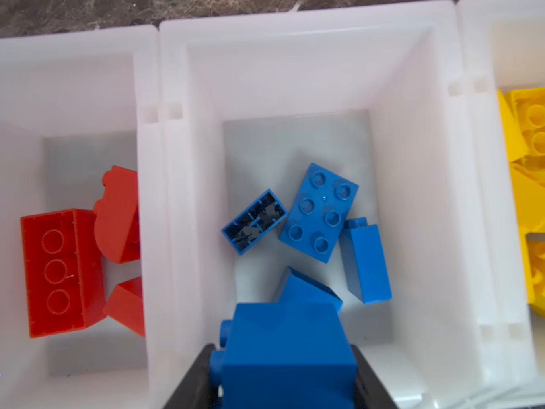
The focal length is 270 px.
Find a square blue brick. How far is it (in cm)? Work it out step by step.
Location: (263, 215)
Edge pixels: (230, 243), (279, 201)
Span in pixels = sqrt((279 - 230)^2 + (243 - 201)^2) = 65 px
Real span: about 3.2 cm
Distance from the camera = focal length * real span / span in pixels = 270 * 3.2 / 65 = 13.3 cm
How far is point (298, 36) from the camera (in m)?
0.109
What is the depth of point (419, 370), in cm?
14.3
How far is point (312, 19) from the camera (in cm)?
10.9
